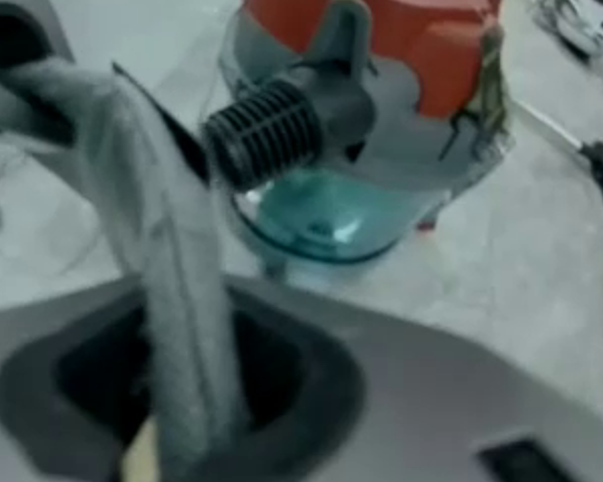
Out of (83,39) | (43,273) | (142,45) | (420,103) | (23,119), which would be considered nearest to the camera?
(23,119)

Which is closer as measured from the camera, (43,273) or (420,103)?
(420,103)

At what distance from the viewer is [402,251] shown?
0.580m

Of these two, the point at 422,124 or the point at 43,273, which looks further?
the point at 43,273

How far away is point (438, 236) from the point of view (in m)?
0.610

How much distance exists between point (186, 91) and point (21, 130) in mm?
630

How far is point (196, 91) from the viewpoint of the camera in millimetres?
631

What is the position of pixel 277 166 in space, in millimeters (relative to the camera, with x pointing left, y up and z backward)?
(11, 38, -157)

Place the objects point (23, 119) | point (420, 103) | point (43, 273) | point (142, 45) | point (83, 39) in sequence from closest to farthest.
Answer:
point (23, 119), point (420, 103), point (83, 39), point (43, 273), point (142, 45)

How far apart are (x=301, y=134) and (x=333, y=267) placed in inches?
12.12

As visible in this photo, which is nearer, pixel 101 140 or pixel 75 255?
pixel 101 140

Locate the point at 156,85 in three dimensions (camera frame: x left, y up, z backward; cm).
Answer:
(34.0, 36.6, -60.6)

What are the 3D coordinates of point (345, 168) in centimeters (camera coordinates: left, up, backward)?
(-3.3, 5.0, -22.4)

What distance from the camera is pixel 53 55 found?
0.099 meters

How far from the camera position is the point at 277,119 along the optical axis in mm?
146

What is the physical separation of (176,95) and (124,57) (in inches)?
7.00

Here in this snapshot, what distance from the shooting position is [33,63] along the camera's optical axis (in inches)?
3.66

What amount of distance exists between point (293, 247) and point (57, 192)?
1.500 feet

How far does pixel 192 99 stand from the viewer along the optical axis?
618 millimetres

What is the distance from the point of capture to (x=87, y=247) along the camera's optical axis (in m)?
0.448

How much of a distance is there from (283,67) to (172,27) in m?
0.581

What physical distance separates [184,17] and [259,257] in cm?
62.0

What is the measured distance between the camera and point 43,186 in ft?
1.485
